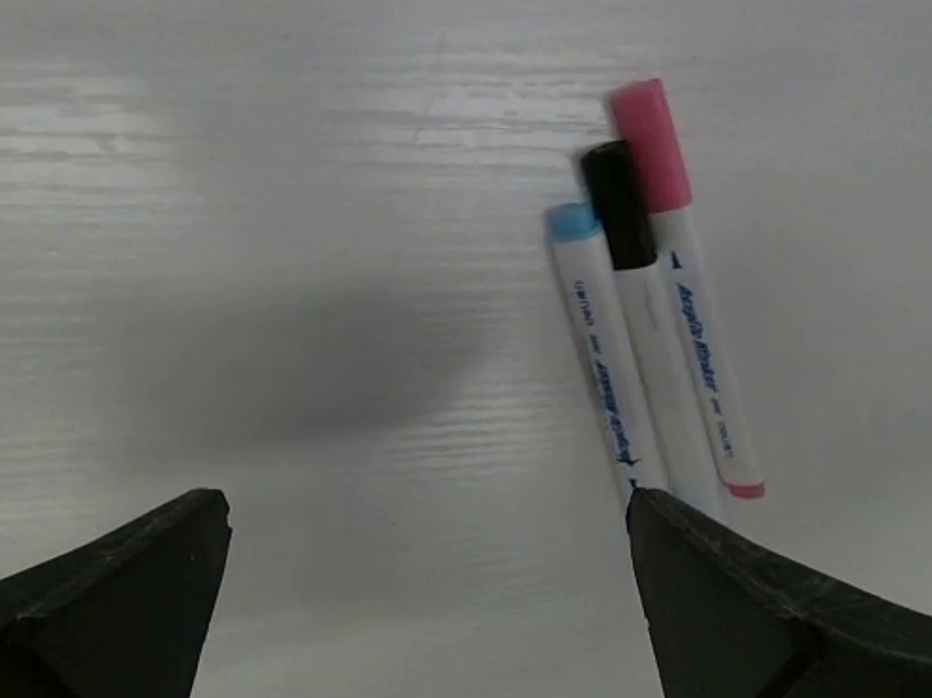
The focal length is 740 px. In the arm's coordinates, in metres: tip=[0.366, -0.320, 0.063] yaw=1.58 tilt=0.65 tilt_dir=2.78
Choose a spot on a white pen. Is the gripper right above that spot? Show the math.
White pen: at (577, 241)
Spot straight below the gripper: (384, 436)
Error right in the picture ≈ 0.047 m
Error up in the picture ≈ 0.049 m
Picture right, in the arm's axes = (cos(yaw), sin(yaw)) = (cos(1.58), sin(1.58)) = (-0.009, 1.000)
Picture up, in the arm's axes = (-sin(yaw), cos(yaw)) = (-1.000, -0.009)
Move = error right × picture right + error up × picture up = 0.047 × (-0.009, 1.000) + 0.049 × (-1.000, -0.009) = (-0.049, 0.047) m
New position = tip + move = (0.366, -0.320) + (-0.049, 0.047) = (0.317, -0.273) m
Length of the move = √((-0.049)² + 0.047²) = 0.068 m
Lined up (within 0.02 m)? 0.068 ≥ 0.02, so no
